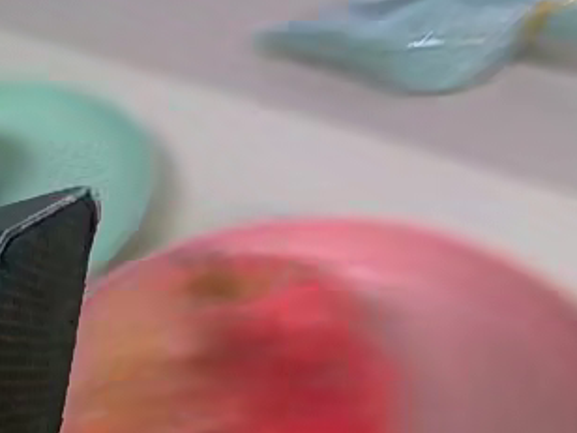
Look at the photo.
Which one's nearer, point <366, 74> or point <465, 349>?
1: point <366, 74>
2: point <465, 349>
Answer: 2
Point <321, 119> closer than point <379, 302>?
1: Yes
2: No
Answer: 2
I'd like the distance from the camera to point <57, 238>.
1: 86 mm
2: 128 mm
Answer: 1
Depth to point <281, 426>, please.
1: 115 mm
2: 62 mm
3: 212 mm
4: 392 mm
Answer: 3
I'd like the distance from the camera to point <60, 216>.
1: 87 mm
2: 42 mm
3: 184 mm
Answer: 1
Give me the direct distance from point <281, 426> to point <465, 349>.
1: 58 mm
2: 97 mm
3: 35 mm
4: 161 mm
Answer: 1
